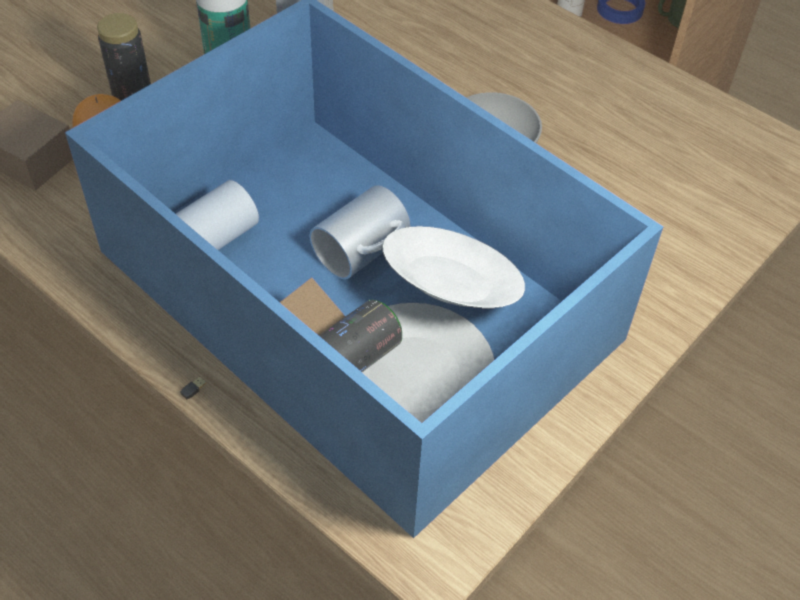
Need the farther of the point at (474, 20) and the mug at (358, 231) from the camera.
=> The point at (474, 20), I'd say.
is the USB stick at (192, 388) nearer to camera compared to the jar at (123, 55)
=> yes
Depth estimate for the plate at (453, 267), please. [meters]
=> 1.36 m, roughly.
What's the range from the camera to the point at (517, 258), in meters?
=> That's 1.43 m.
Can you estimate how far the point at (233, 350) is from the mug at (358, 231), in meters?
=> About 0.23 m.
